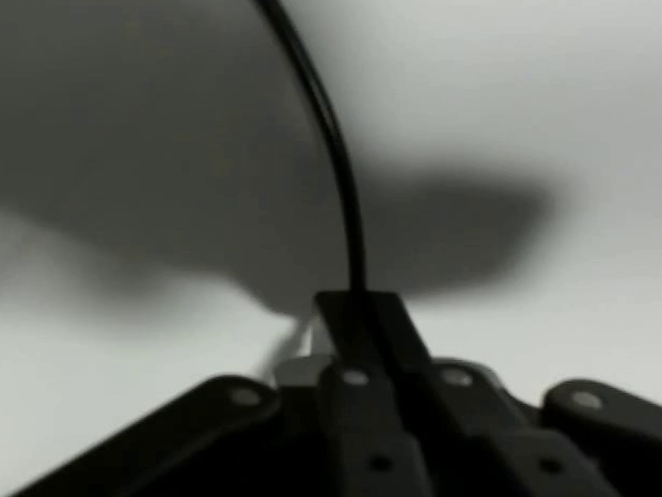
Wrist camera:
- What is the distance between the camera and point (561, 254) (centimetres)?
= 17.5
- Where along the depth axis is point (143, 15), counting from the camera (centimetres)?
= 15.4
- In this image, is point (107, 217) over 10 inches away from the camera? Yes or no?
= No
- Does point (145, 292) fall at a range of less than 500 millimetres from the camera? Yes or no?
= Yes
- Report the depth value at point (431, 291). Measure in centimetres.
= 18.6
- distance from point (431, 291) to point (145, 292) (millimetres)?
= 73
